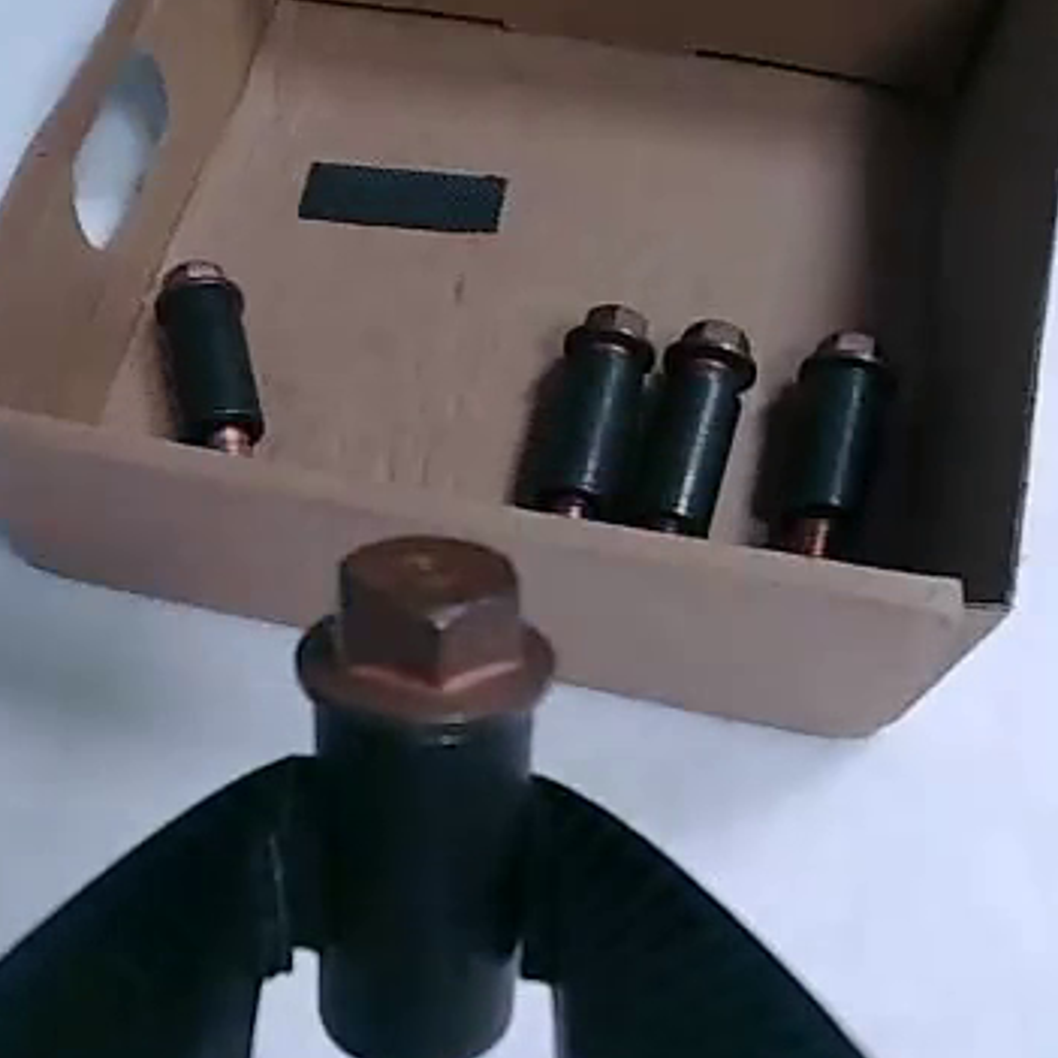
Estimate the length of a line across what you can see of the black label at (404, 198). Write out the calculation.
True span ≈ 4.9 cm
Edge pixels: (303, 189), (502, 207)
Apparent span = √((502 − 303)² + (207 − 189)²) = 200 px
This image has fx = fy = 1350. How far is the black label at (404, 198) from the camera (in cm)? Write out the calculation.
Distance from the camera = focal length × true span / apparent span = 1350 × 4.9 / 200 = 33.1 cm
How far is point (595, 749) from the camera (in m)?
0.27
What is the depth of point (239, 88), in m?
0.35
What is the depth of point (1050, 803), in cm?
26.3
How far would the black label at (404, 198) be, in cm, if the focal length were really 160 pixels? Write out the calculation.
Distance from the camera = focal length × true span / apparent span = 160 × 4.9 / 200 = 3.9 cm
